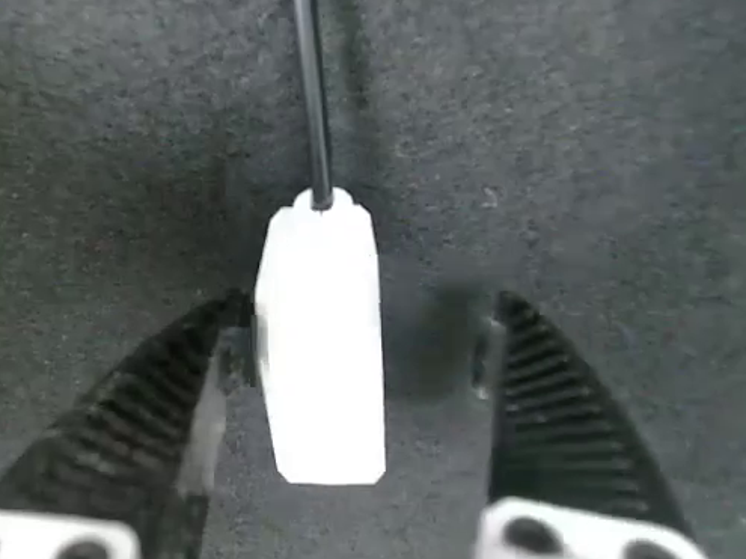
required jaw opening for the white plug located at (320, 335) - 23 mm
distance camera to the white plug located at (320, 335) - 121 mm
